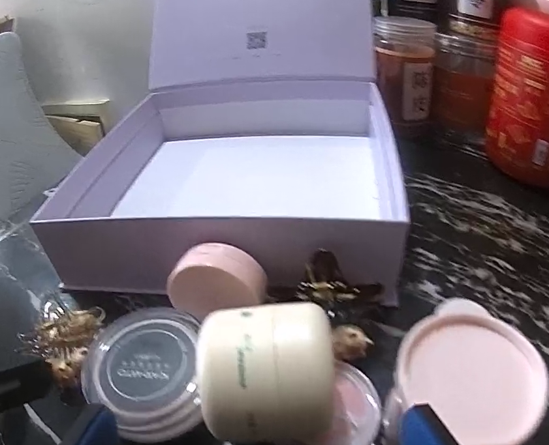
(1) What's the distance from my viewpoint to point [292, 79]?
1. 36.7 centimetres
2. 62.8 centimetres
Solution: 1.
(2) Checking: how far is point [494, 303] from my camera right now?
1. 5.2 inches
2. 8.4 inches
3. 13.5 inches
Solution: 2.
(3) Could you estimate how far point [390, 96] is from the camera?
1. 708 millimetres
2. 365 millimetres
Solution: 2.
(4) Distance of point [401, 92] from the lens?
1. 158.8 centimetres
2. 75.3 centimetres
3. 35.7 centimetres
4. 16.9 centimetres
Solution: 3.
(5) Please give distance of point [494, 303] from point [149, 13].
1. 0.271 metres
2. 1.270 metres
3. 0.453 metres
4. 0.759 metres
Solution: 4.
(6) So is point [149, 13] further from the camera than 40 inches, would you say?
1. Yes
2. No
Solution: 2.
